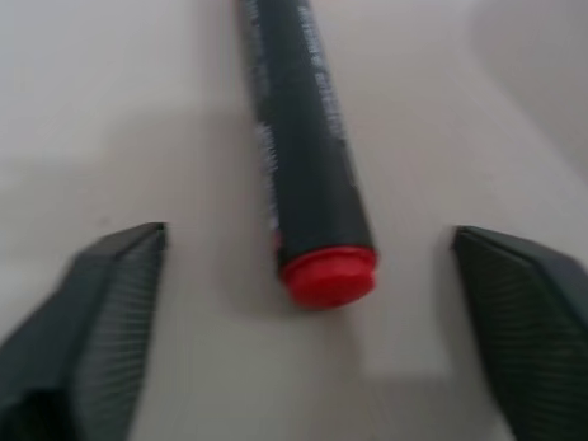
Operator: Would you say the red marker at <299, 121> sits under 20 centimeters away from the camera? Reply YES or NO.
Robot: YES
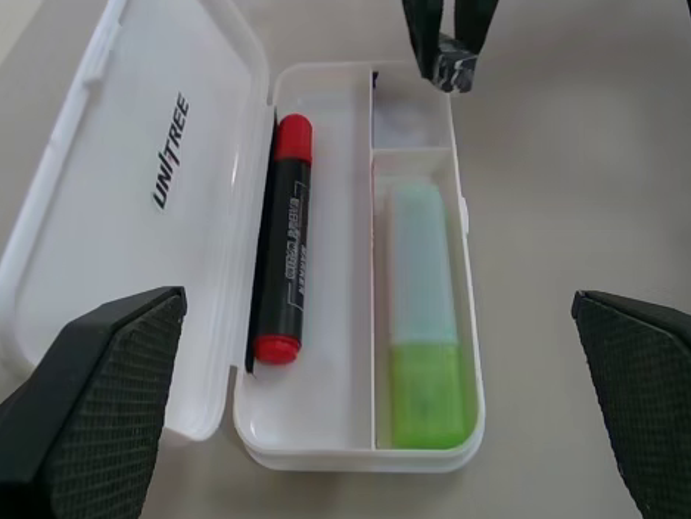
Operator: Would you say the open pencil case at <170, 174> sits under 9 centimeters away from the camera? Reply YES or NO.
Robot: NO
